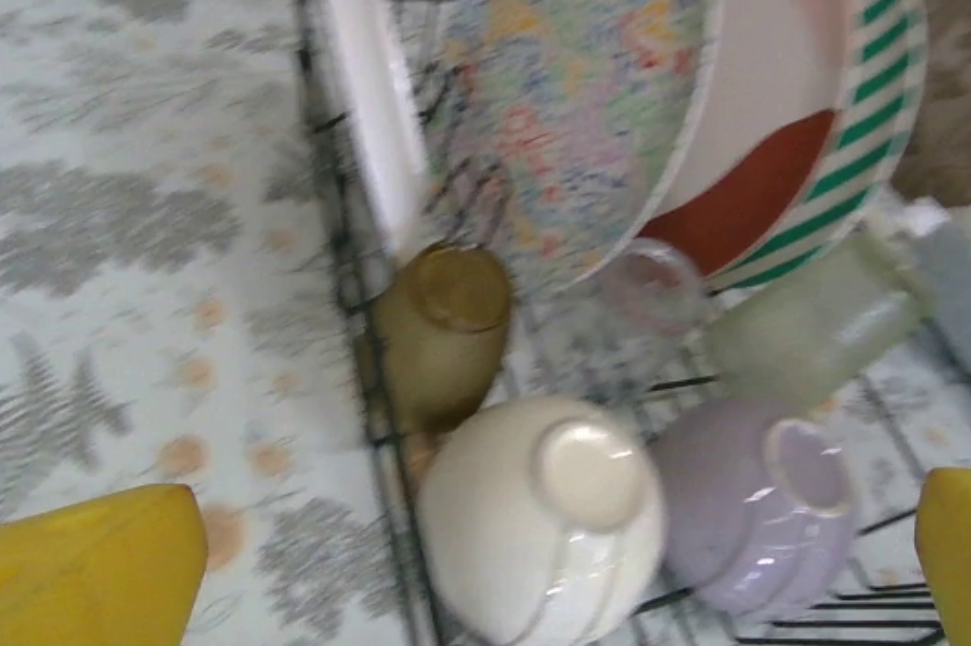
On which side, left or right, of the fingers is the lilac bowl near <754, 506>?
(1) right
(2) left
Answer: 1
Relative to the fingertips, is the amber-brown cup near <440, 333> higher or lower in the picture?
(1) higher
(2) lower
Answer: 1
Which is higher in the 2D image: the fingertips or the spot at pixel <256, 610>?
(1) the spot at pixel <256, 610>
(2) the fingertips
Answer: 2
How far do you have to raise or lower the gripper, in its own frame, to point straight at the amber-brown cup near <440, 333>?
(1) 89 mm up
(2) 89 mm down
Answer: 2
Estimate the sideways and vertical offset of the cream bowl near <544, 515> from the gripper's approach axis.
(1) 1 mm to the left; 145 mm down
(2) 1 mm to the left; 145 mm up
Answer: 1
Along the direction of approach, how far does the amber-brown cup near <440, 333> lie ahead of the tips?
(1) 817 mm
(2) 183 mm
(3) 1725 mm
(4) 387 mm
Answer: 2
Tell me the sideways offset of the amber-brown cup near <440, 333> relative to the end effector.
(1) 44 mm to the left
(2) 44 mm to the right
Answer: 1
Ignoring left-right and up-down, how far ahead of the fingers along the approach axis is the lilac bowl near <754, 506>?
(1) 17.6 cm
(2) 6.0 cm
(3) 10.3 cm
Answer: 1
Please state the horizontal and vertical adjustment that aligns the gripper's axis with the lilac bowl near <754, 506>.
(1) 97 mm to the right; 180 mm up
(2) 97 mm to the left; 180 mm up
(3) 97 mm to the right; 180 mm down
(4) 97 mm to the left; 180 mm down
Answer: 3
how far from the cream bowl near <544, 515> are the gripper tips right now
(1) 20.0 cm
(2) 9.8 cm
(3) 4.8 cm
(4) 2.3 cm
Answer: 1
